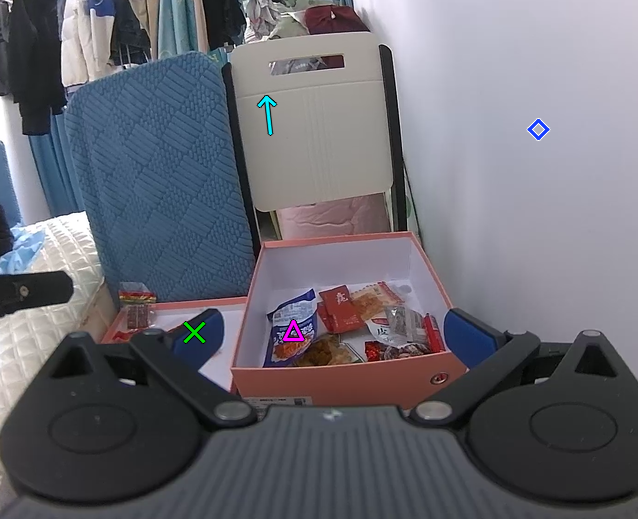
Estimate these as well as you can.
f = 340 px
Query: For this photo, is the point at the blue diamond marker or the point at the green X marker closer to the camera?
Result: the point at the green X marker
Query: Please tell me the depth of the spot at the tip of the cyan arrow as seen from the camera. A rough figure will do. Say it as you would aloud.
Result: five hundred seventy-one millimetres
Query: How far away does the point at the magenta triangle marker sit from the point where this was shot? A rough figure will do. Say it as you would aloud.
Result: five hundred forty-six millimetres
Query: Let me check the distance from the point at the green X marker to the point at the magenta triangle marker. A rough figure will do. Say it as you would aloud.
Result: four hundred fifty-five millimetres
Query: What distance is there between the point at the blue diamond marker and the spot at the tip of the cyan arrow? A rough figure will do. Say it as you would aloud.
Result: four hundred eighty-eight millimetres
